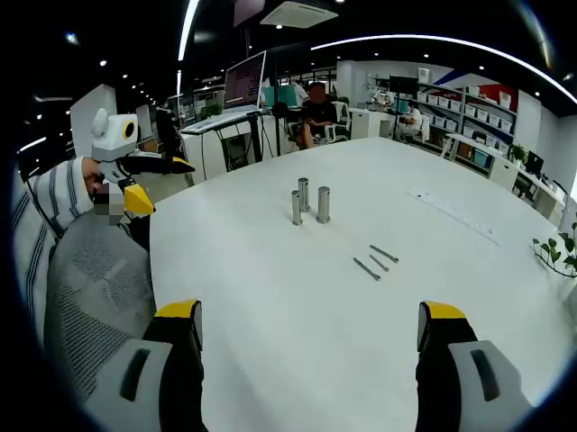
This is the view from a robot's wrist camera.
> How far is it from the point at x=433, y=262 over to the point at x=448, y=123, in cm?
approx 489.9 centimetres
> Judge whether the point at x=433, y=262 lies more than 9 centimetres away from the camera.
yes
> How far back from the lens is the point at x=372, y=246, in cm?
26.8 centimetres, roughly.
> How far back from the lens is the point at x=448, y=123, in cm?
Depth: 302.8 centimetres.
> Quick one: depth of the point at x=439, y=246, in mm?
The depth is 238 millimetres.
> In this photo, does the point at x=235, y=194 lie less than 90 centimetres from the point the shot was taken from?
yes
